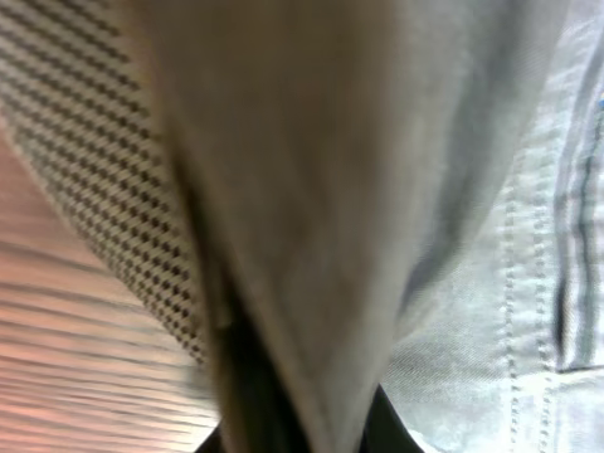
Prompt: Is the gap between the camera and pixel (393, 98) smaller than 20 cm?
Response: yes

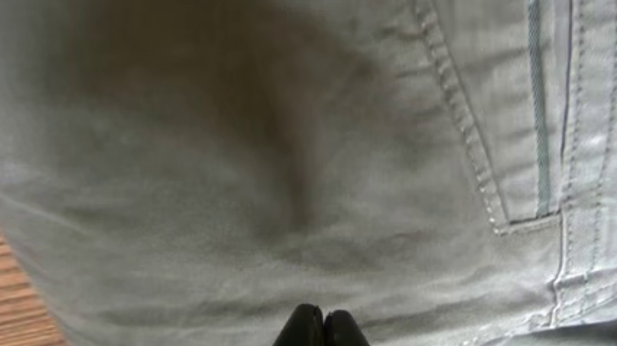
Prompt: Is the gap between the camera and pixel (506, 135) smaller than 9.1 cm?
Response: no

